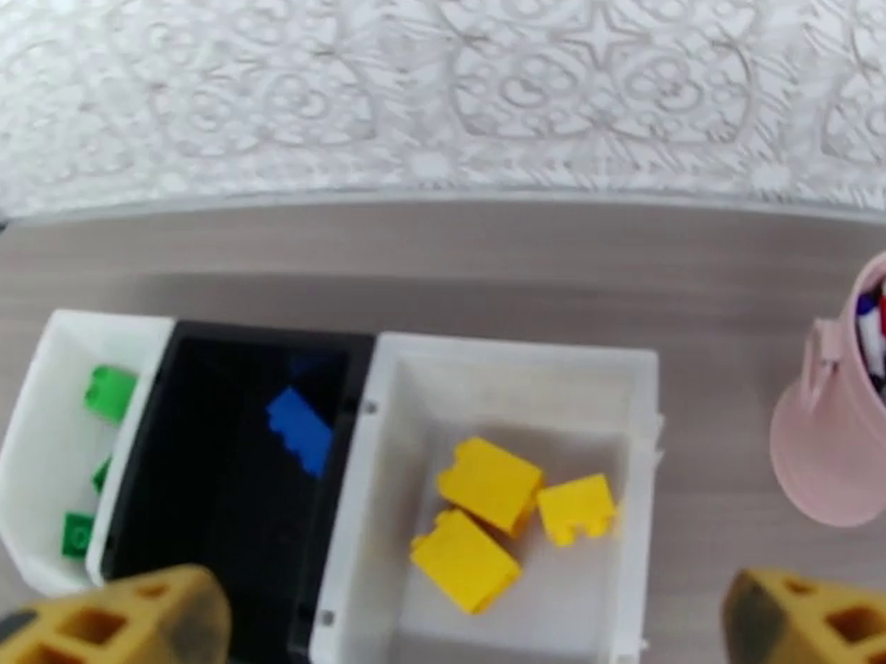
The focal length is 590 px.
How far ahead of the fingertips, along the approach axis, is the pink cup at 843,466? 10.0 cm.
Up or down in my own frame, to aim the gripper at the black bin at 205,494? Down.
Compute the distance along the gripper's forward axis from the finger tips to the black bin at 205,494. 16.0 cm.
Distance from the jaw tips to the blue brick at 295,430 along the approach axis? 17.4 cm.
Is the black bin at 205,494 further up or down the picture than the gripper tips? Up.
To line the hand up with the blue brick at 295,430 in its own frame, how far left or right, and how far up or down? Left by 9.7 cm / down by 9.7 cm.
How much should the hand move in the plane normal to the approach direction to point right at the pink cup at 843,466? Right by 15.3 cm / down by 6.6 cm.
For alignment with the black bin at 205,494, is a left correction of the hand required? Yes.
